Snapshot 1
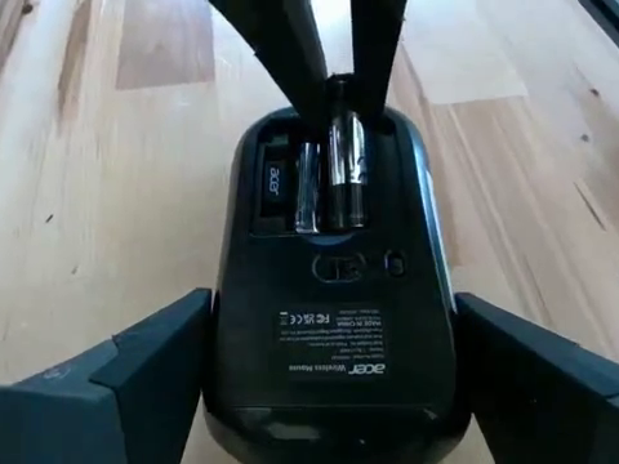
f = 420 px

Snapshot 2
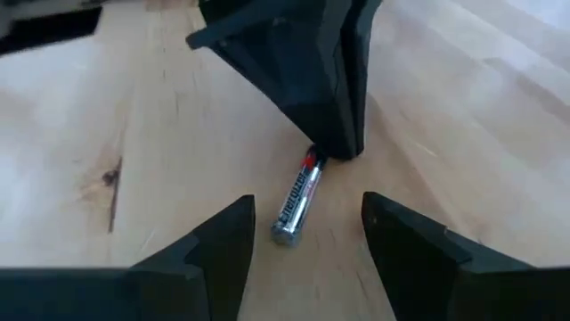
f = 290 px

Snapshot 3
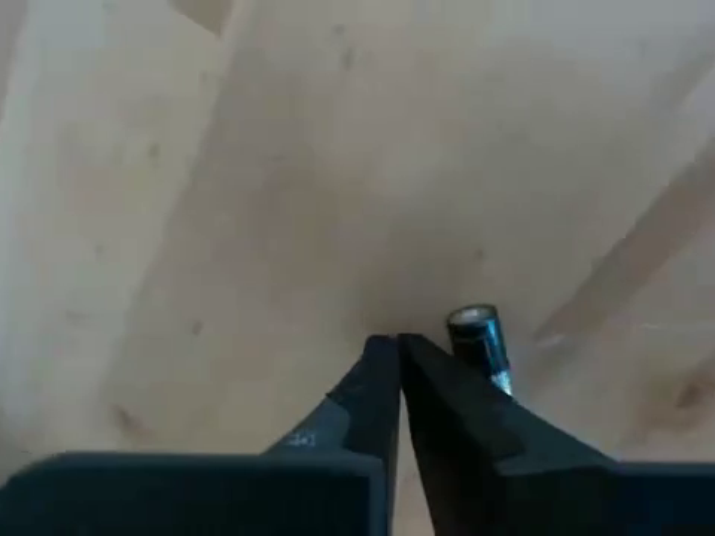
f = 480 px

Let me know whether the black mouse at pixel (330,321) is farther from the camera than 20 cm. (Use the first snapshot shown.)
No.
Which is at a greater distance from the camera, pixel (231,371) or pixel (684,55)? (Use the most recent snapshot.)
Pixel (231,371).
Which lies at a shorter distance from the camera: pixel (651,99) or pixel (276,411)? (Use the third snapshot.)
Pixel (651,99).
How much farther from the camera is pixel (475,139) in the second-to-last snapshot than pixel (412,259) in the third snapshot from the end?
5.2 cm.
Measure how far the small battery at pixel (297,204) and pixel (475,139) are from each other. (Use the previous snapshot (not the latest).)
~10.2 cm.
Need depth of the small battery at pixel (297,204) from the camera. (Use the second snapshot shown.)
~11.7 cm.
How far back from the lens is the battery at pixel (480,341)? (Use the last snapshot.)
~8.7 cm.
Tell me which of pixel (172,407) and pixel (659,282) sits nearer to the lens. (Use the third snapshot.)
Pixel (659,282).
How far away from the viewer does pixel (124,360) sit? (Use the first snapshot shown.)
~6.5 cm.
